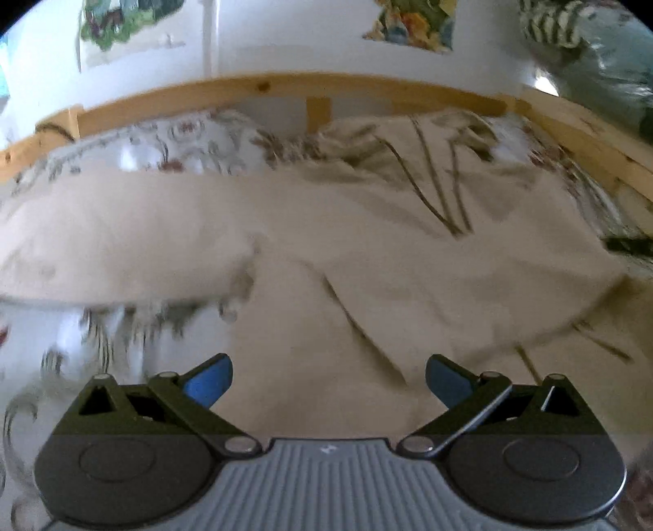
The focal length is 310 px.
[INFO] the sheet seen at (180, 142) depth value: 404 millimetres
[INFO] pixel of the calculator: no calculator in this image
